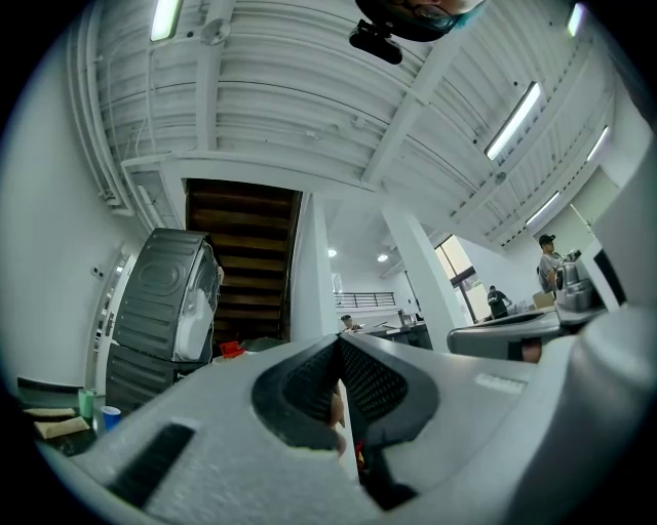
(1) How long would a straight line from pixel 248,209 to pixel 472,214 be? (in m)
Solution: 3.50
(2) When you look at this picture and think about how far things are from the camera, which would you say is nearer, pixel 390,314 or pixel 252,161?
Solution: pixel 252,161
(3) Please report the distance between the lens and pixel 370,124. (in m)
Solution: 1.16
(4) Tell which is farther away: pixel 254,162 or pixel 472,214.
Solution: pixel 472,214
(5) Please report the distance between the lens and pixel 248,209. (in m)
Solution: 1.59
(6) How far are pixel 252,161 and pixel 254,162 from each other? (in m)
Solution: 0.02
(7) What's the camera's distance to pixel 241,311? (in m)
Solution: 2.06
